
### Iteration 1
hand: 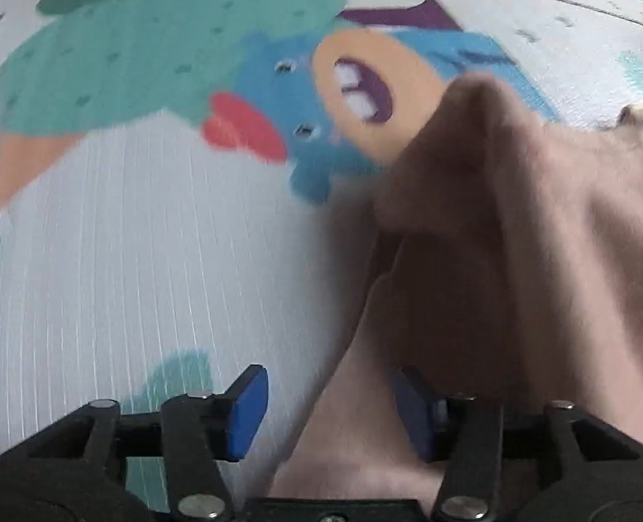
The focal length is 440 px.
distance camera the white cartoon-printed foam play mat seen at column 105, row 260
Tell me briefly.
I'd say 225 millimeters.

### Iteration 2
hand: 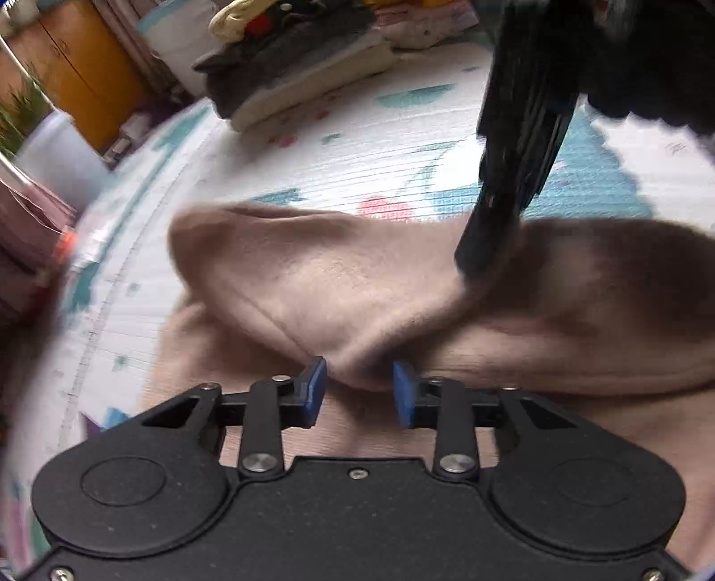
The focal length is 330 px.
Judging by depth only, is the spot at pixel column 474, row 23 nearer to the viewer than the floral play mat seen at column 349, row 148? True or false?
false
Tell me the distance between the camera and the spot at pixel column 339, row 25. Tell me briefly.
Approximately 363 millimeters.
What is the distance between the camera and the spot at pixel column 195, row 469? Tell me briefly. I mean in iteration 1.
Somewhere near 70 millimeters.
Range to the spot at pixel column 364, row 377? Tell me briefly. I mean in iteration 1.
Roughly 190 millimeters.

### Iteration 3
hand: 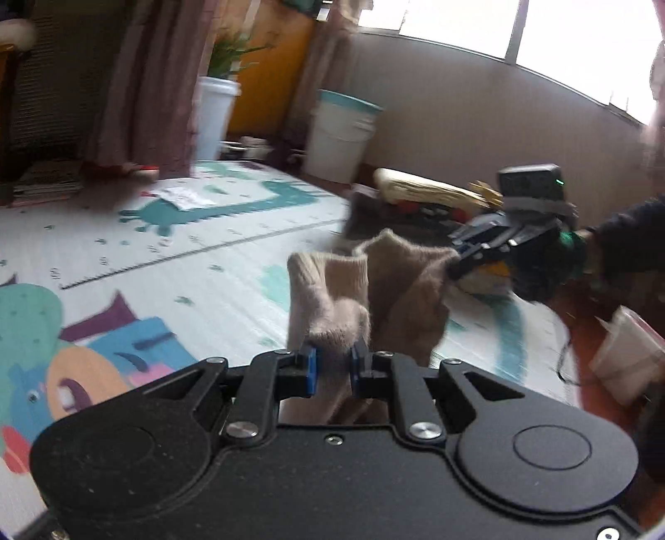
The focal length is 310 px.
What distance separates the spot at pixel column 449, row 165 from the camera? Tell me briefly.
It's about 1601 millimeters away.
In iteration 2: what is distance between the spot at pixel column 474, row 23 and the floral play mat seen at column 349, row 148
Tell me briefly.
roughly 436 millimeters
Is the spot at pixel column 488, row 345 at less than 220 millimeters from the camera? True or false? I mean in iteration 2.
true
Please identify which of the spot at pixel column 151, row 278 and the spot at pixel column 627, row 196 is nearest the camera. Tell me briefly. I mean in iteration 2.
the spot at pixel column 627, row 196
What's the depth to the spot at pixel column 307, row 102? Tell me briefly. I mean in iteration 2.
Close to 468 millimeters.
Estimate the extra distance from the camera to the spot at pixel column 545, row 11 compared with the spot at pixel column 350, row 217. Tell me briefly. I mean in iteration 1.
Depth difference is 202 millimeters.
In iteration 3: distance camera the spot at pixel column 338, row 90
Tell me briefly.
That's 1798 millimeters.
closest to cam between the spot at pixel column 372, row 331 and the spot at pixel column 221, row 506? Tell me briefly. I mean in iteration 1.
Closer: the spot at pixel column 221, row 506
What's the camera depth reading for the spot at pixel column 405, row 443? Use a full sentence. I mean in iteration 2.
The camera is 144 millimeters from the spot at pixel column 405, row 443.
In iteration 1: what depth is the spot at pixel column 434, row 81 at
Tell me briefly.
330 millimeters, roughly.
